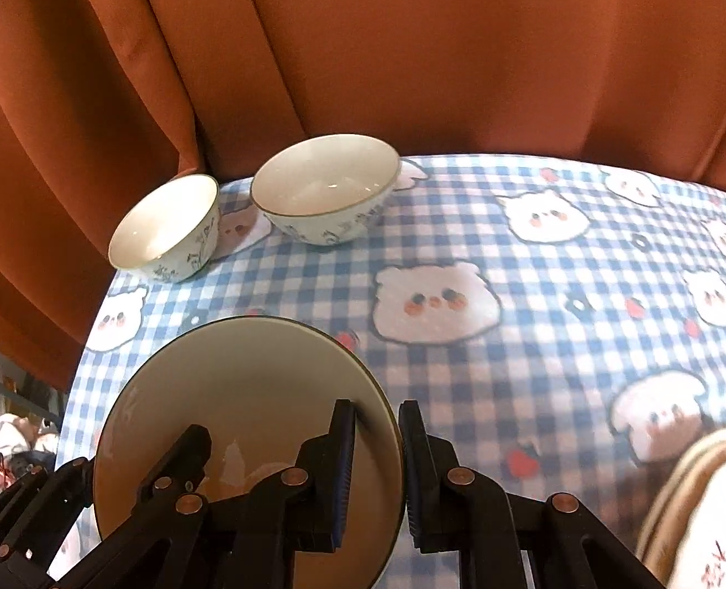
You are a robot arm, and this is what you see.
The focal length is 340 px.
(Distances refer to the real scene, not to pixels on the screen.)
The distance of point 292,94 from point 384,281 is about 23cm.
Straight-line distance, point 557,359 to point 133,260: 39cm.
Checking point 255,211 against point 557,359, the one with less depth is point 557,359.
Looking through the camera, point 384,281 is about 28cm away.
